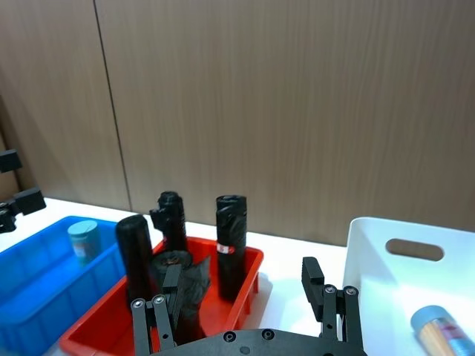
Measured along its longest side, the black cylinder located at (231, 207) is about 0.163 m.
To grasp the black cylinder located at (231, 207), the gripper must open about 0.041 m.
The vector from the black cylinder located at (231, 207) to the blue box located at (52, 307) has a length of 0.270 m.
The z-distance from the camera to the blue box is 0.380 m.
